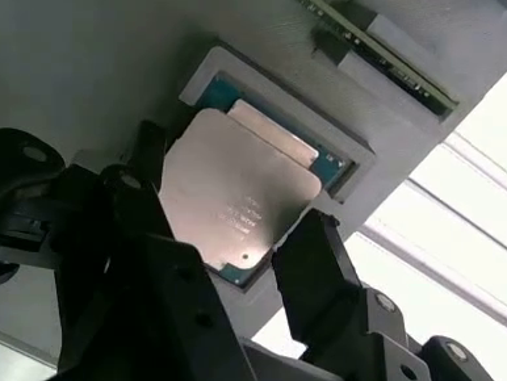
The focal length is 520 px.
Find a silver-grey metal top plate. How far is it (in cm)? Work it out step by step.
Pixel: (234, 193)
Edge pixels: (171, 150), (281, 235)
Apparent size = √((281 − 171)² + (235 − 150)²) = 139 px
Real size ≈ 4.2 cm
Depth = focal length × real size / apparent size = 520 × 4.2 / 139 = 15.7 cm
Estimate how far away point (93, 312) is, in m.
0.099
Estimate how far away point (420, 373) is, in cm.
9.3
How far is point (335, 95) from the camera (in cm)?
14.9
